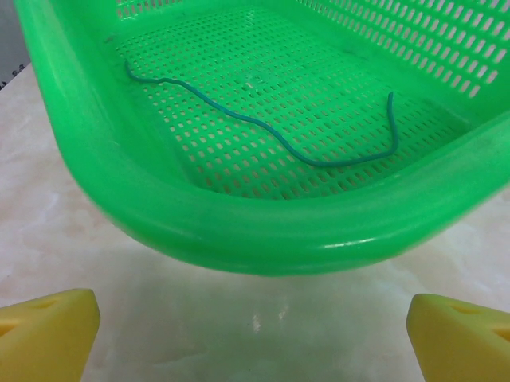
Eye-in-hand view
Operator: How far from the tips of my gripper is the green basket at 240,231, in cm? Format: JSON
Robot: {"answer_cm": 4.0}
